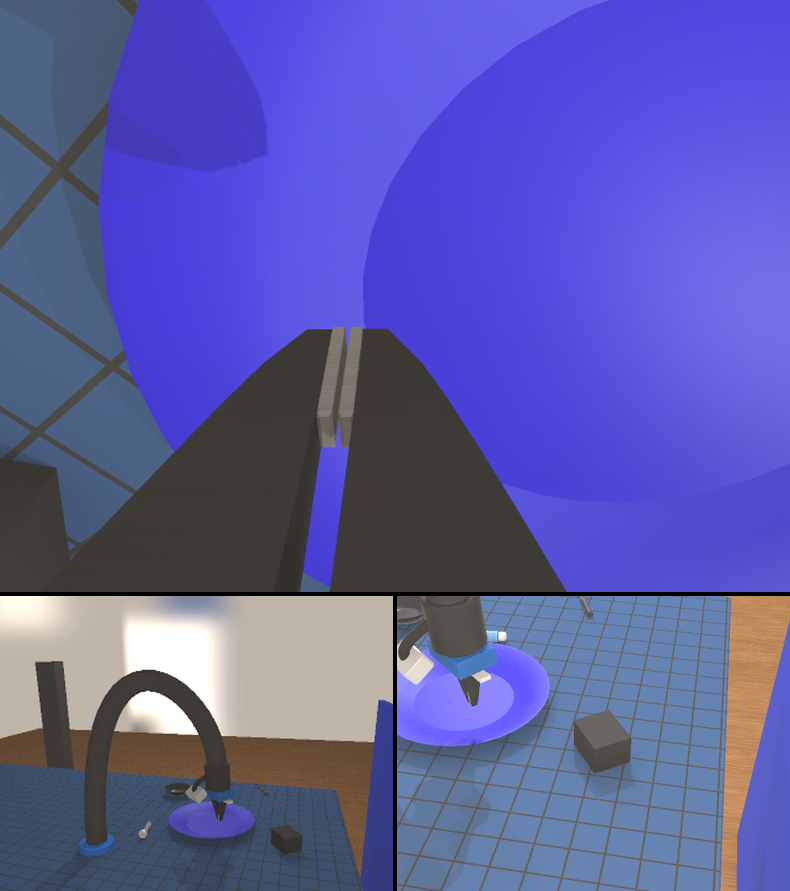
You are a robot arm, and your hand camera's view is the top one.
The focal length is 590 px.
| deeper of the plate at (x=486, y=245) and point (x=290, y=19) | plate at (x=486, y=245) |
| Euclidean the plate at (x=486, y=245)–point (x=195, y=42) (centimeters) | 7.5 |
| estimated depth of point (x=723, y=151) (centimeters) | 12.5 |
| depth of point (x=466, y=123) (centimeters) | 12.4 |
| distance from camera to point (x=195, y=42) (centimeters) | 10.2 |
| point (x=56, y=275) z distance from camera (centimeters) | 15.4 |
